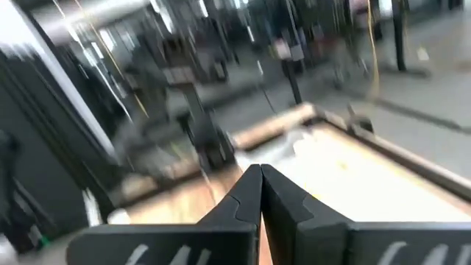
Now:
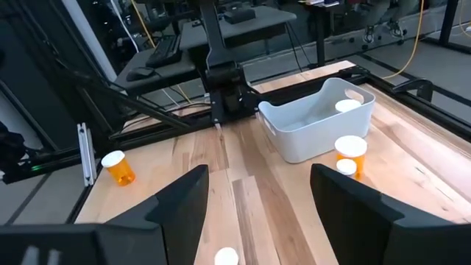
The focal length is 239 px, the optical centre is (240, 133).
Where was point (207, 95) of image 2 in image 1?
[194, 150]
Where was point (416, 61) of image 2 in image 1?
[382, 89]
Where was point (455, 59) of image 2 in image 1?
[414, 84]
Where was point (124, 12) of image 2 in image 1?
[113, 81]
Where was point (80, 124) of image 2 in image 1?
[85, 191]
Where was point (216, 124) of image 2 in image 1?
[205, 177]
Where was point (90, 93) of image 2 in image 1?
[94, 163]
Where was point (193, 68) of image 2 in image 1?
[180, 126]
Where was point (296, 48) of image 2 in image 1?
[274, 91]
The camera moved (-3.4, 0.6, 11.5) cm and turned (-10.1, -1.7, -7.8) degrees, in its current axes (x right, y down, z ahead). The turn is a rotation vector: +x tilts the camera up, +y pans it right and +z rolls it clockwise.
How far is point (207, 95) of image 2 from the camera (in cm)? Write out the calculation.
Match in image 1: (194, 150)
Lens distortion: small
Without the rotation = (194, 150) rotated by (10.1, 1.7, 7.8) degrees = (202, 102)
Shift in y = 102 - 95 = 7 px, too small to triangulate
Depth ≈ 74.2 cm
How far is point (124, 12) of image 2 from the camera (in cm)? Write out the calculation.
Match in image 1: (113, 81)
Lens distortion: small
Without the rotation = (113, 81) rotated by (10.1, 1.7, 7.8) degrees = (126, 18)
Shift in y = 18 - 12 = 6 px, too small to triangulate
Depth ≈ 308.1 cm
